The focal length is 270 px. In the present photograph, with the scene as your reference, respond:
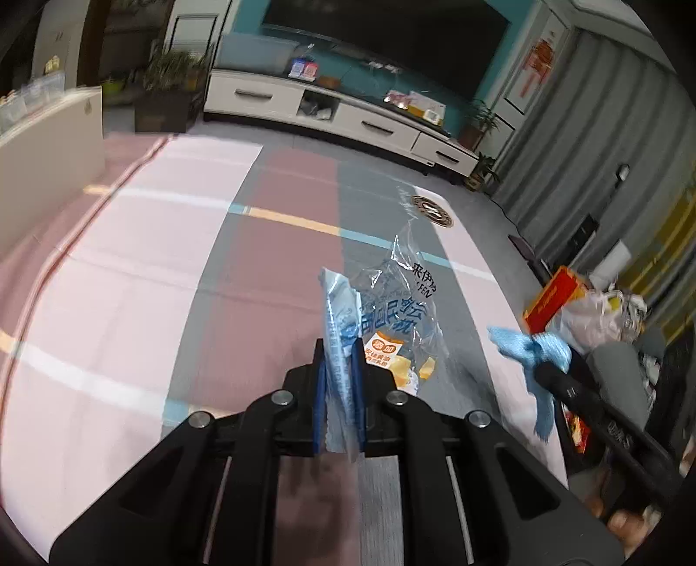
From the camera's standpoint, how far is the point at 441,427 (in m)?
0.067

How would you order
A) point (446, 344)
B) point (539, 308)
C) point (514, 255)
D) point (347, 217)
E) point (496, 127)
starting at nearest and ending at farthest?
point (446, 344) < point (347, 217) < point (539, 308) < point (514, 255) < point (496, 127)

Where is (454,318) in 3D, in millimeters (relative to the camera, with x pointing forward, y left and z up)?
(263, -124, -41)

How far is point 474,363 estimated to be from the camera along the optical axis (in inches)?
9.06

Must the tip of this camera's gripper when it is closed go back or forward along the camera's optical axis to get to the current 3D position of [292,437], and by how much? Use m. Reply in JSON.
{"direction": "back", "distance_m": 0.068}

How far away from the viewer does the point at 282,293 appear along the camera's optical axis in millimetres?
211

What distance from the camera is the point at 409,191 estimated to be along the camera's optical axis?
17.31 inches

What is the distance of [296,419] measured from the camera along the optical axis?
2.73 inches

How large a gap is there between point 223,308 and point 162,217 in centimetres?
12.5

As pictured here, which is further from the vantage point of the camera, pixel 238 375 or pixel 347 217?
pixel 347 217

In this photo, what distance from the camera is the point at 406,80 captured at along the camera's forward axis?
4.970ft

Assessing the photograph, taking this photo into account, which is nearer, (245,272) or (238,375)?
(238,375)

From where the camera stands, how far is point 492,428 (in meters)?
0.057

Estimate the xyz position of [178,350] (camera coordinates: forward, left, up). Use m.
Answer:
(0.150, 0.105, -0.046)

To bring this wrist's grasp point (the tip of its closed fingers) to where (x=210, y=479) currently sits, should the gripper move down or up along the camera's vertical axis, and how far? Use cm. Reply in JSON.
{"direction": "down", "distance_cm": 1.8}

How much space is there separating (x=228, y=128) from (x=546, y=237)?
98.88 inches

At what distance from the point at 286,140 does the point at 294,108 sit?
8.74 inches

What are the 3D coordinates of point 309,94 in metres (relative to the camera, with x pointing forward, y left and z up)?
(1.371, 0.174, 1.157)

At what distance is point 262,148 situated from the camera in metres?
0.372

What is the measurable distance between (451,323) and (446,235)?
0.176m

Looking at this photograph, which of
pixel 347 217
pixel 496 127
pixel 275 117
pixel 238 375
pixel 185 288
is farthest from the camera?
pixel 496 127

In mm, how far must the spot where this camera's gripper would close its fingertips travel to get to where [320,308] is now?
87

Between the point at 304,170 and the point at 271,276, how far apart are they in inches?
8.30

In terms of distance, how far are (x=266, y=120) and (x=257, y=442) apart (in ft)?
5.934

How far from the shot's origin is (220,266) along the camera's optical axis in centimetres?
20.6

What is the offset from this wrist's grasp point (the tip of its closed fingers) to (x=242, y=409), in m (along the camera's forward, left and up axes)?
(0.012, 0.057, -0.044)

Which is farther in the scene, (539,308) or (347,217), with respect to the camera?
(539,308)
